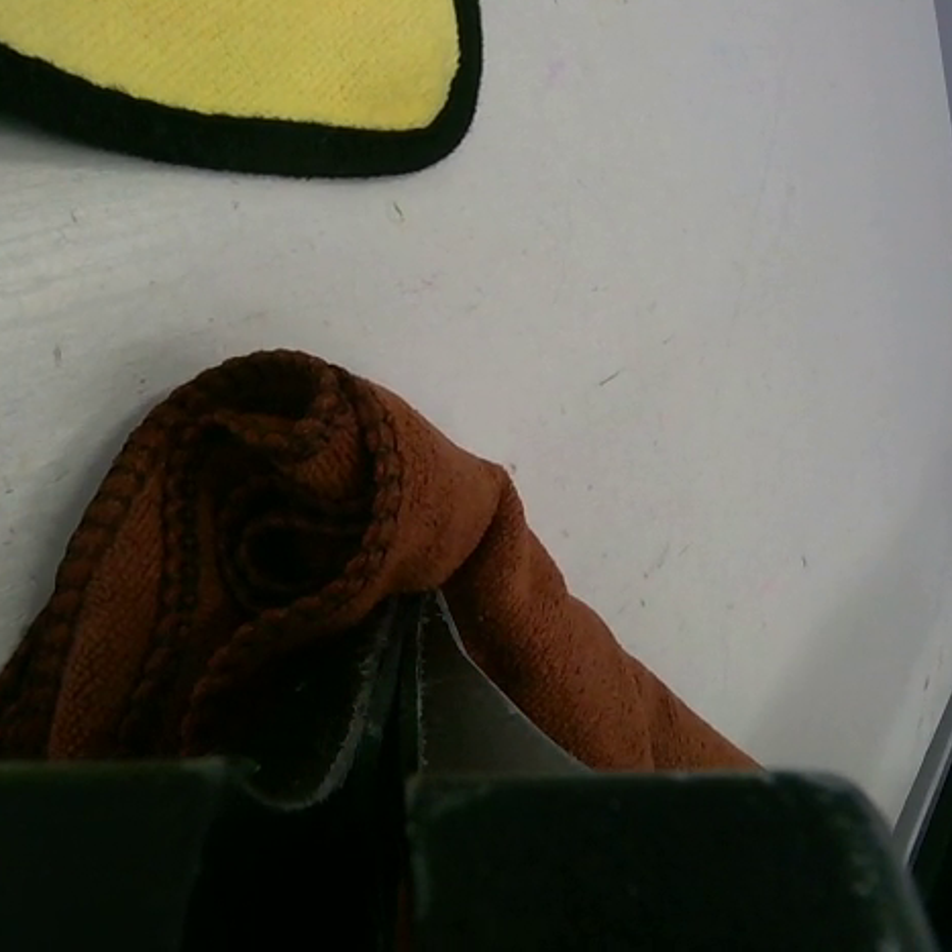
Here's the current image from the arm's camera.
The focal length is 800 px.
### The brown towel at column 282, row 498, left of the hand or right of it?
Confirmed: left.

